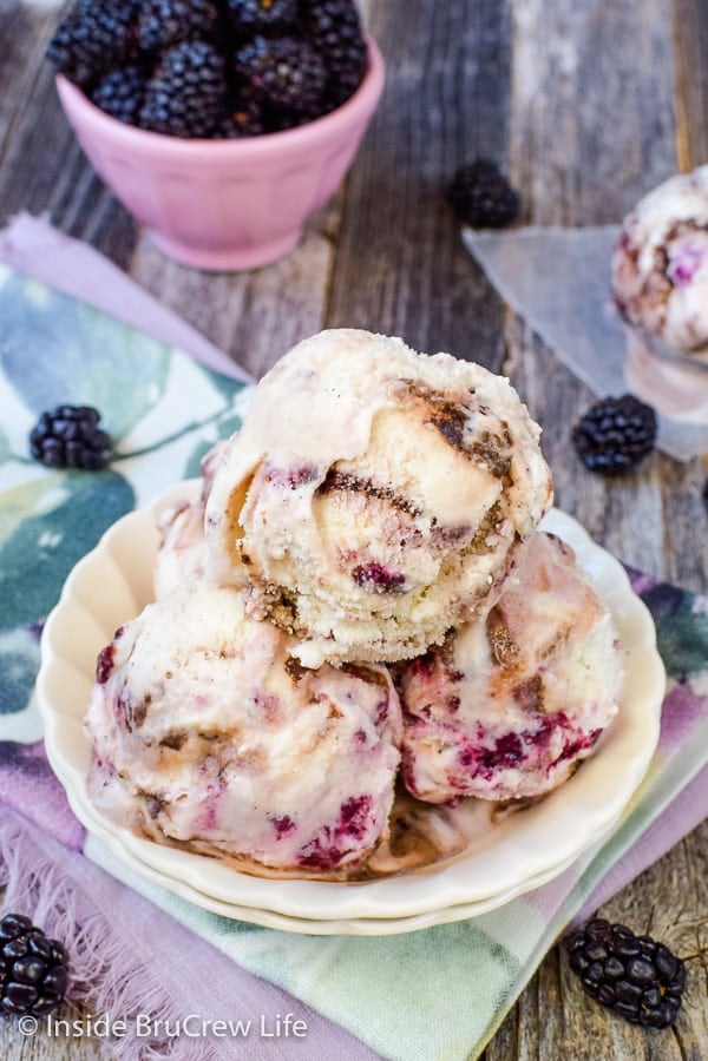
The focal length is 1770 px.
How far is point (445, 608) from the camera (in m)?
0.344
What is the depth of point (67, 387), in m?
0.503
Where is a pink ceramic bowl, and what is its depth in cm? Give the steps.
Location: (224, 178)
Endpoints: (106, 183), (345, 171)
Span in pixels = sqrt((345 - 106)^2 + (183 - 171)^2) = 239 px
Physical span: about 7.1 cm
Distance = focal length * physical span / span in pixels = 1770 * 7.1 / 239 = 52.6 cm
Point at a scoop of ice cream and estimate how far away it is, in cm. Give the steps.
Location: (375, 494)
Endpoints: (250, 593), (512, 390)
Span in pixels = sqrt((512 - 250)^2 + (593 - 390)^2) = 331 px
Physical span: about 6.3 cm
Distance = focal length * physical span / span in pixels = 1770 * 6.3 / 331 = 33.7 cm
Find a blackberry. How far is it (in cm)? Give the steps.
Location: (628, 973)
Endpoints: (572, 933), (677, 1009)
Span in pixels = sqrt((677 - 572)^2 + (1009 - 933)^2) = 130 px
Physical span: about 2.8 cm
Distance = focal length * physical span / span in pixels = 1770 * 2.8 / 130 = 38.1 cm
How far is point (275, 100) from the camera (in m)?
0.503
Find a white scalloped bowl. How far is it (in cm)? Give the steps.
Location: (367, 901)
Endpoints: (41, 707), (622, 811)
Span in pixels = sqrt((622 - 41)^2 + (811 - 707)^2) = 590 px
Physical span: about 12.1 cm
Distance = focal length * physical span / span in pixels = 1770 * 12.1 / 590 = 36.3 cm
